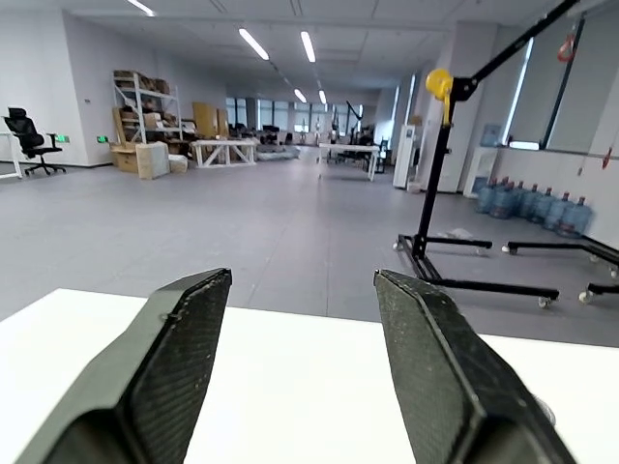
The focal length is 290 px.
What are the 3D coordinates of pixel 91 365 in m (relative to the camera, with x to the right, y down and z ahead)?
(-0.041, 0.021, 0.055)

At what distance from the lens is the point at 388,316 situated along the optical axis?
90 mm

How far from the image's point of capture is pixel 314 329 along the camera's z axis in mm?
443

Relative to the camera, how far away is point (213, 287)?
8.5 cm

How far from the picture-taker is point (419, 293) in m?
0.073

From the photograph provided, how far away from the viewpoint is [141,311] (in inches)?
2.61

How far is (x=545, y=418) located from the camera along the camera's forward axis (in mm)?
54

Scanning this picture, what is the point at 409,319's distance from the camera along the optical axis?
0.241 ft

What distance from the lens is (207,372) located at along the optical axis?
0.086 metres

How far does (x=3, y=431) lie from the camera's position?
0.272m
